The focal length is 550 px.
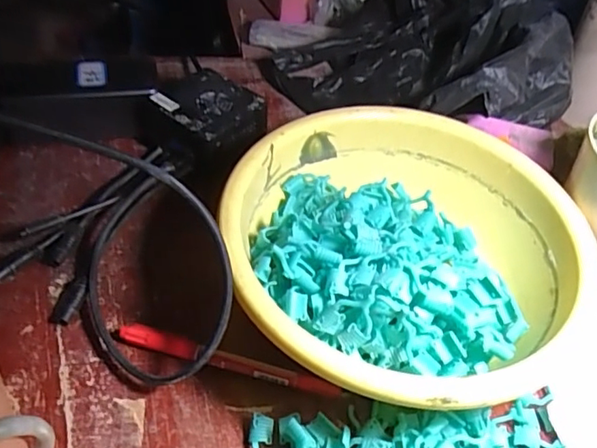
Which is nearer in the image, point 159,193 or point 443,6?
point 159,193

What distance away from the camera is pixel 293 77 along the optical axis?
0.57m

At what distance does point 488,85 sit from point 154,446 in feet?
1.12

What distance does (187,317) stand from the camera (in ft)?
1.16

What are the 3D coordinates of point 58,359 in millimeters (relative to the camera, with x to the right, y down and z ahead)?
(-149, 85, 337)

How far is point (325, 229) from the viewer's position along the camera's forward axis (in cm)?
34.2

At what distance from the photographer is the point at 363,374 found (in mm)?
269

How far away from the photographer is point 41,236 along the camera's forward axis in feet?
1.29

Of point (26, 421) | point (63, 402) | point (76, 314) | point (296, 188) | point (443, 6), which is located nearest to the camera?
point (26, 421)

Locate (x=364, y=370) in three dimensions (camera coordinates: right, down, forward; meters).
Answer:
(0.033, 0.073, 0.272)

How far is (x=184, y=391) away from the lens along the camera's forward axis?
0.33 metres

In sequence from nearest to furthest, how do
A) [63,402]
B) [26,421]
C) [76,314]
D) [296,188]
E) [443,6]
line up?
[26,421]
[63,402]
[76,314]
[296,188]
[443,6]

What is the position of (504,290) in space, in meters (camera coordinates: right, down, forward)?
(0.140, 0.045, 0.374)

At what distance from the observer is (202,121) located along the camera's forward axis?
0.44 metres

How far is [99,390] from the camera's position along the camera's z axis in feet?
1.07

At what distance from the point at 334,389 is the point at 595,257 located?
18.1 centimetres

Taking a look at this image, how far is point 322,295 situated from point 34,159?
29.6 centimetres

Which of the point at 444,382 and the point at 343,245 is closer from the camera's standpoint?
the point at 444,382

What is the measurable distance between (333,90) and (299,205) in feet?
0.61

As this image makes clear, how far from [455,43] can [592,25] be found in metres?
0.13

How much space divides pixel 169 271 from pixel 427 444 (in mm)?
207

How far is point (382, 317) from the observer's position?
29.2cm

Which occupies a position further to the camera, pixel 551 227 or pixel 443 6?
pixel 443 6
